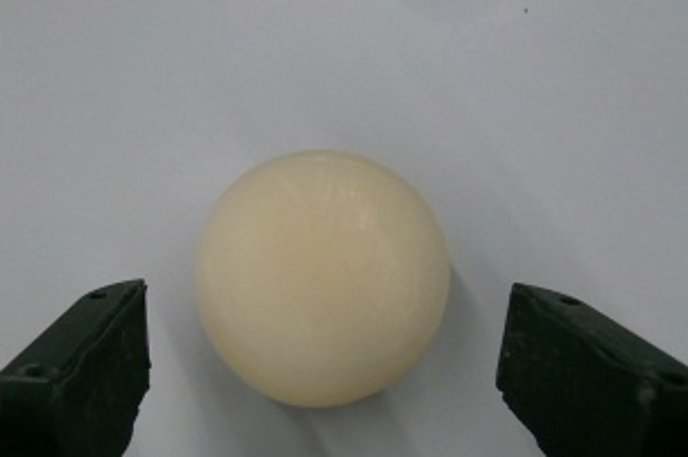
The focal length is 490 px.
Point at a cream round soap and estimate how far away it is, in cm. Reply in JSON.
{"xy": [324, 254], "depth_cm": 11.7}
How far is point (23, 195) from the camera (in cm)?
16.8
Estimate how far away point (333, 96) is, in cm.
17.6
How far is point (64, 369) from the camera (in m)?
0.062
